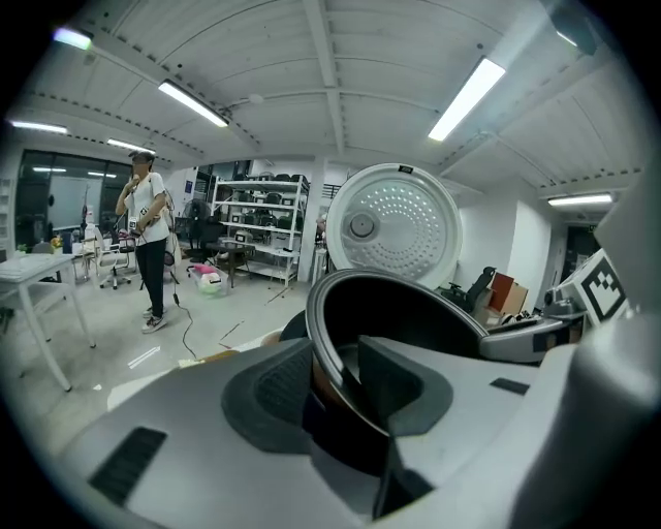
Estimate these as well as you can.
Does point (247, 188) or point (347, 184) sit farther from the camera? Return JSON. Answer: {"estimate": "point (247, 188)"}
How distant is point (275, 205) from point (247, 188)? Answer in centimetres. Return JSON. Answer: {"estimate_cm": 104}
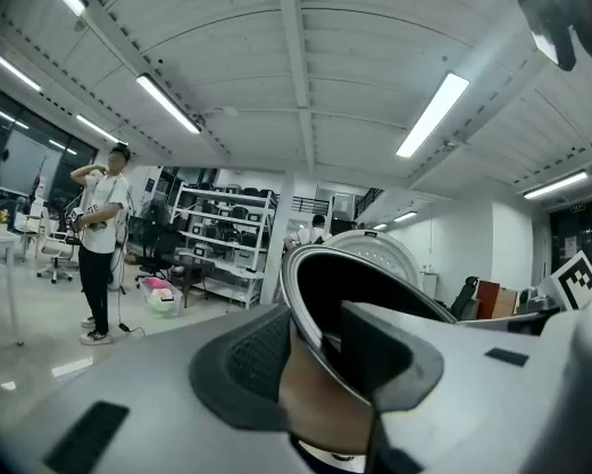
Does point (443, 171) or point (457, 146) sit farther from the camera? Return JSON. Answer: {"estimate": "point (443, 171)"}
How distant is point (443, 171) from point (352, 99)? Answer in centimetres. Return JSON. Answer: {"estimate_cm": 211}
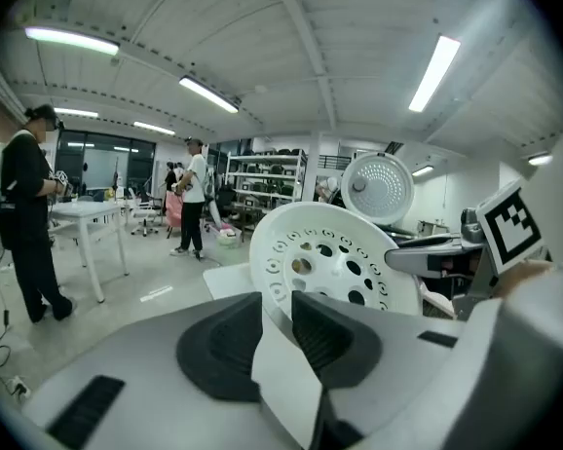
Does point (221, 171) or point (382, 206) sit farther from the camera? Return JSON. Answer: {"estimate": "point (221, 171)"}
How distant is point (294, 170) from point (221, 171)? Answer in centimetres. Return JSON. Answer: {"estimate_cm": 465}
